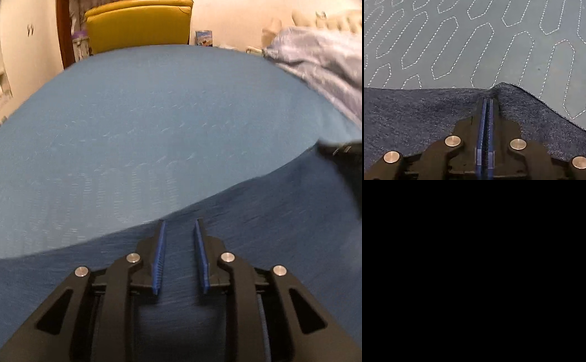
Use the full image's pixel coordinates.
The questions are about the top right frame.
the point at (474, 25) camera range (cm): 17.8
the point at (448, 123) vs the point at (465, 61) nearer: point at (448, 123)
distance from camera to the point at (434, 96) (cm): 14.4
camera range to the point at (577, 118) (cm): 12.7
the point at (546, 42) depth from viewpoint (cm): 15.7
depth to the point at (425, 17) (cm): 19.3
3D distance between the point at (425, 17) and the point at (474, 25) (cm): 5.6
